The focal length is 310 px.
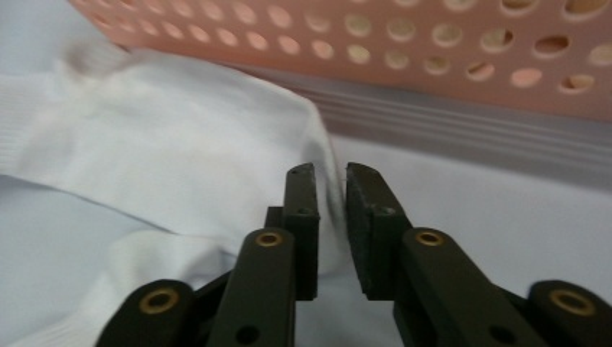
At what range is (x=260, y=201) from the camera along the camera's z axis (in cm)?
11.4

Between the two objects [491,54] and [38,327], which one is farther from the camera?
[38,327]

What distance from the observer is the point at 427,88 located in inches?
5.27

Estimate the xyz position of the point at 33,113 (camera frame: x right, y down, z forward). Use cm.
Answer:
(-14.8, -3.3, 17.0)

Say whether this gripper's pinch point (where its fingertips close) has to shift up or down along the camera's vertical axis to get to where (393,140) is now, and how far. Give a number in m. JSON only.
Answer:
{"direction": "up", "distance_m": 0.020}

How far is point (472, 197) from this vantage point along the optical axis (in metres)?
0.121

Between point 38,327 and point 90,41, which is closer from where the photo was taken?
point 38,327

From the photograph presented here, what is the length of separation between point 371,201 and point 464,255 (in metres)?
0.024

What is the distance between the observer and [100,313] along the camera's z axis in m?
0.110

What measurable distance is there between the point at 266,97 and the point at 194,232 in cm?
6.0

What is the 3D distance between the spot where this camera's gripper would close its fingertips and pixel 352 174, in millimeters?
20

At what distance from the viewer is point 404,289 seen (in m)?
0.070

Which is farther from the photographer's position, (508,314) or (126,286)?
(126,286)

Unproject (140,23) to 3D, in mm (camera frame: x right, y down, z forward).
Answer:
(-80, -73, 152)

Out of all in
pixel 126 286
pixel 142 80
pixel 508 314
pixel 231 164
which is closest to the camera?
pixel 508 314

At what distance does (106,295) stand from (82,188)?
64 millimetres

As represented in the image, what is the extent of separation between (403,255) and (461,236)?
60 millimetres

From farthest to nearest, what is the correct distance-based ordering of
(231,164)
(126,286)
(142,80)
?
(142,80) → (231,164) → (126,286)

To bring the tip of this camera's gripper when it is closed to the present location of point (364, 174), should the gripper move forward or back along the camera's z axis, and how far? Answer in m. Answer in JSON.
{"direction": "back", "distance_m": 0.019}

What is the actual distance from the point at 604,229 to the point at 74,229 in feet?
0.712

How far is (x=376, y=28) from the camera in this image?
0.362 ft

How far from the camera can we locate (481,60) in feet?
0.358

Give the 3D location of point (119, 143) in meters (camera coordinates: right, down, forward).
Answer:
(-0.088, -0.014, 0.148)

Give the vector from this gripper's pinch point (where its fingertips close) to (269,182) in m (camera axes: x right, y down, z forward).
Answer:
(-0.022, -0.003, 0.006)

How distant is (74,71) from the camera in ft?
0.566

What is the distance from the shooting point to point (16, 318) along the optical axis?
0.446 ft

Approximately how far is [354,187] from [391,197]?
0.041 feet
